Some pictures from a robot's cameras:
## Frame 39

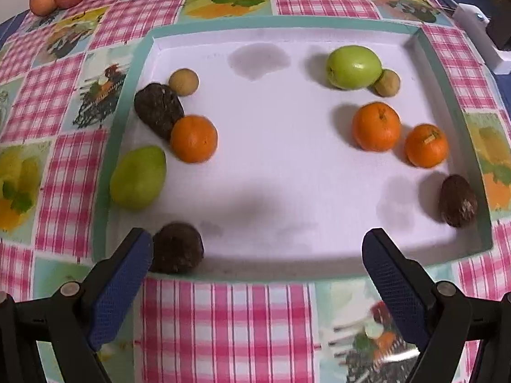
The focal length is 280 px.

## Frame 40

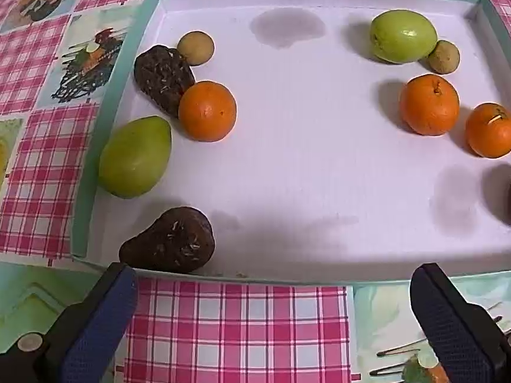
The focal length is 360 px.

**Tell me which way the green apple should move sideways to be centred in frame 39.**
left

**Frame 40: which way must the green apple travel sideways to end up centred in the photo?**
left

